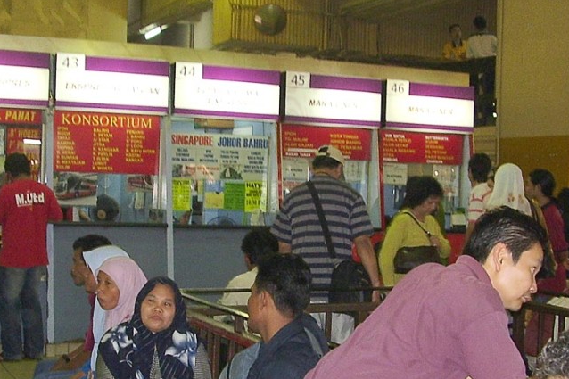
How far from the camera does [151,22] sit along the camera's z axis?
706 inches

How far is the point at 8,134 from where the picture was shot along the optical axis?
8690 millimetres

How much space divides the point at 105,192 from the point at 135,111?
79cm

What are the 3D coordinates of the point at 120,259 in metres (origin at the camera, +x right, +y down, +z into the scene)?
(-0.78, 0.34, 4.79)

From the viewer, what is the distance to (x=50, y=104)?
337 inches

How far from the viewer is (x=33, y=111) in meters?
8.72

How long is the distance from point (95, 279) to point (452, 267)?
2933mm

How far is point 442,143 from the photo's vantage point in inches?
405

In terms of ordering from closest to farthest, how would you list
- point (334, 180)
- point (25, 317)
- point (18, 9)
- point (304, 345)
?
1. point (304, 345)
2. point (334, 180)
3. point (25, 317)
4. point (18, 9)

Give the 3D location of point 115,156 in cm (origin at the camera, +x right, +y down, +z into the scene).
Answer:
(-149, -29, 888)

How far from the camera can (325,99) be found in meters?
9.58

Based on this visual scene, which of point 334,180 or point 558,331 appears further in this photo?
point 334,180

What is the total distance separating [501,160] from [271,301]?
325 inches

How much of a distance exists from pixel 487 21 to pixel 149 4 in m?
5.87

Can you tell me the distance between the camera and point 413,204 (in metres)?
6.80

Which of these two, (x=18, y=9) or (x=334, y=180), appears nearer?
(x=334, y=180)

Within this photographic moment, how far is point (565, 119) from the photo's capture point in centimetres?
1043

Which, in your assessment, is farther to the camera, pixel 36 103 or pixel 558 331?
pixel 36 103

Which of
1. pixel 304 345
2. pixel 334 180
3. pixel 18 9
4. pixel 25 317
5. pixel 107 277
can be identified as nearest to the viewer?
pixel 304 345

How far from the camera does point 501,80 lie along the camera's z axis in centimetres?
1135

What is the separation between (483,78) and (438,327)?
11780 millimetres

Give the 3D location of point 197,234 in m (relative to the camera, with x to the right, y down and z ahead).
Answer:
(-0.78, 0.41, 9.02)

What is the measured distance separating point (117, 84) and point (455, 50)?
8.31m
